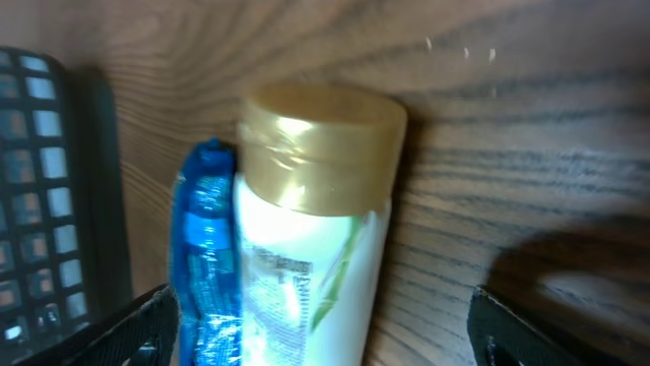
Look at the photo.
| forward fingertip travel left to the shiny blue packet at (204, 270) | 61 millimetres |
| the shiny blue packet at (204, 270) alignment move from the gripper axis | Left by 60 millimetres; down by 40 millimetres |
